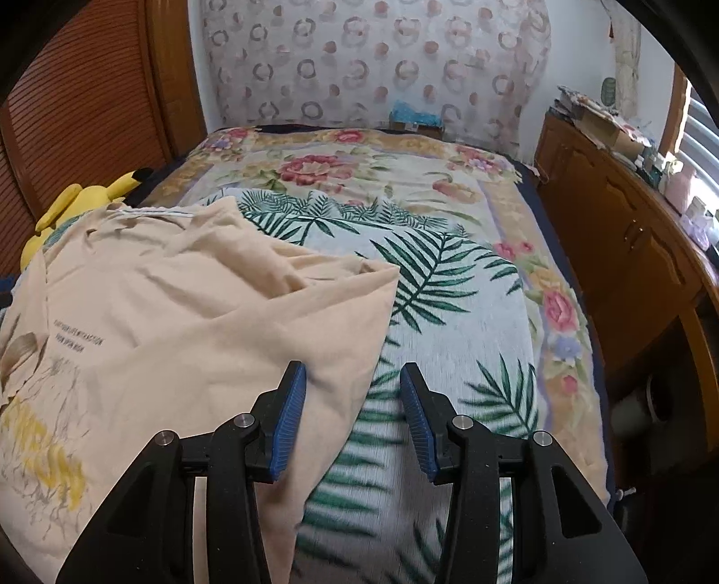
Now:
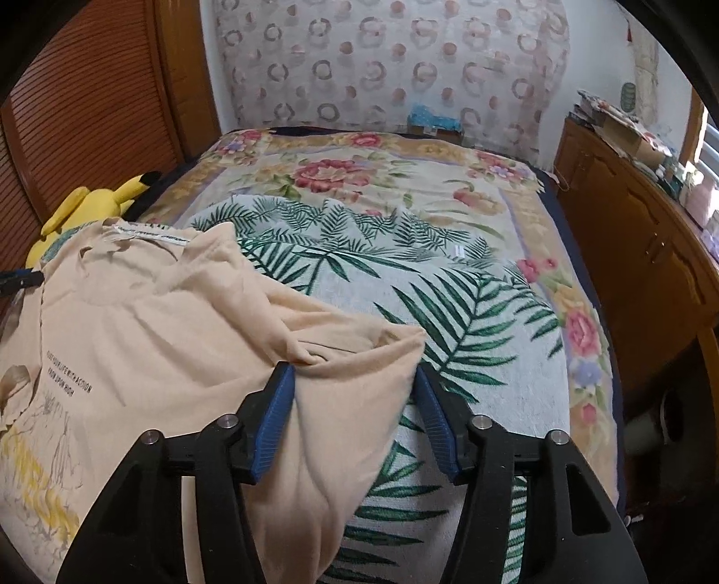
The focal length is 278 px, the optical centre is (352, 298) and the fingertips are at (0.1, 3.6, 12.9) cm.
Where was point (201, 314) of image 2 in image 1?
[209, 266]
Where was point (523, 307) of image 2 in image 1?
[482, 256]
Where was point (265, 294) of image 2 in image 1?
[268, 243]
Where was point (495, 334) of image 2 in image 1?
[457, 274]
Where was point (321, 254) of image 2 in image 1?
[310, 219]
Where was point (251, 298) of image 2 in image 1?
[257, 243]
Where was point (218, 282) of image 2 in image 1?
[226, 238]
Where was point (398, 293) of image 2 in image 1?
[375, 244]
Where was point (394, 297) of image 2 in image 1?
[372, 247]
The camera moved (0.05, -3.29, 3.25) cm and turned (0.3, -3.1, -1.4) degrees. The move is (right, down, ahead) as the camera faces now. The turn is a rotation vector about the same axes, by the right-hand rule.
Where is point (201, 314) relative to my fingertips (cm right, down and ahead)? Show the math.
Same point in image 1: (209, 266)
Lens distortion: too large to triangulate
Depth by eye ≈ 15.0 cm
Right of the camera ≈ -9.1 cm
Down from the camera ≈ 1.0 cm
Offset = (right, down, depth) − fingertips = (-9.1, 1.0, 15.0) − (0.1, 3.6, 12.9) = (-9.2, -2.6, 2.1) cm
Would closing now pinch that exact spot? no
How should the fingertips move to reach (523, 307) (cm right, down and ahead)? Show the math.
Same point in image 1: (482, 256)
Lens distortion: too large to triangulate
Depth by eye ≈ 14.6 cm
Right of the camera ≈ 10.5 cm
Down from the camera ≈ 0.6 cm
Offset = (right, down, depth) − fingertips = (10.5, 0.6, 14.6) − (0.1, 3.6, 12.9) = (10.4, -3.0, 1.7) cm
Would closing now pinch that exact spot? no
